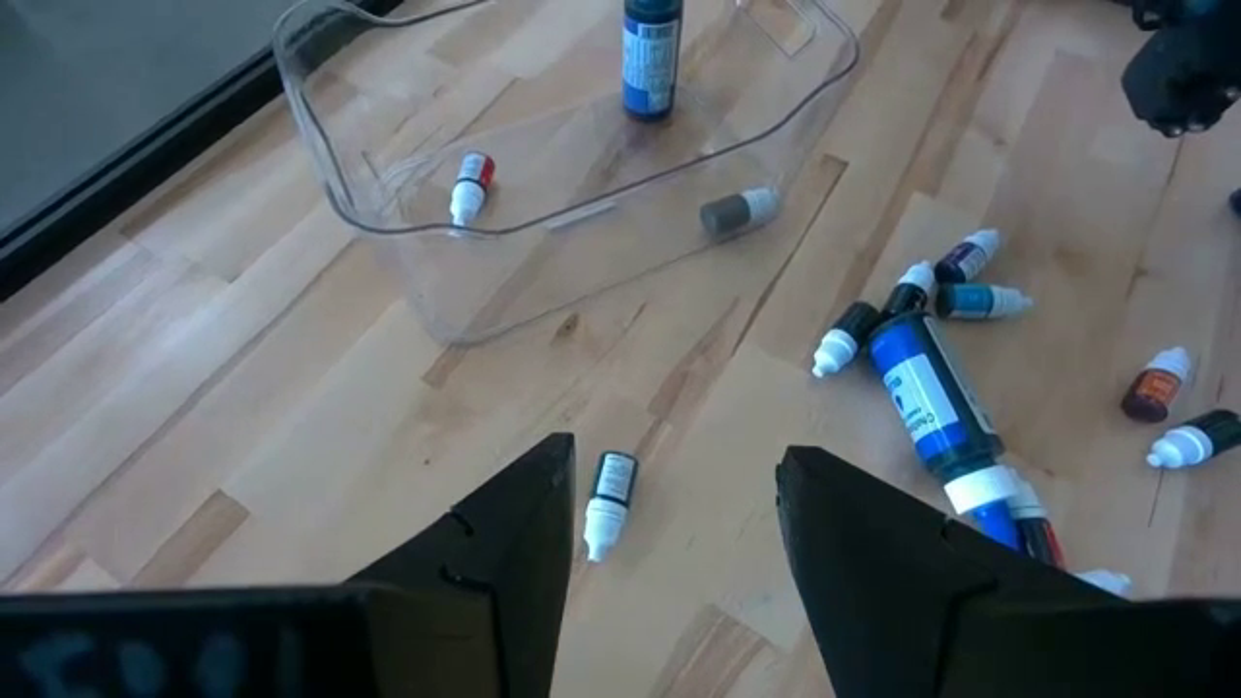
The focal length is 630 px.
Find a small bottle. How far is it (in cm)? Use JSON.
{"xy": [605, 499], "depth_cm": 27.9}
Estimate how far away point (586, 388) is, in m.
0.33
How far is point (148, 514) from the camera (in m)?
0.29
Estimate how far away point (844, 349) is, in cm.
32.0
